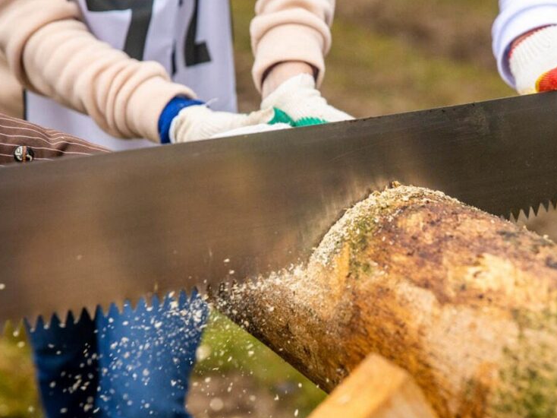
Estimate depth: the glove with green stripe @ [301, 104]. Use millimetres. About 1155mm.
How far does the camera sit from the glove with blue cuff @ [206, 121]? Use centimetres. About 115.6cm.
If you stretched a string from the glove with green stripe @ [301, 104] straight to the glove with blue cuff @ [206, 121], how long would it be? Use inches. About 4.5in.
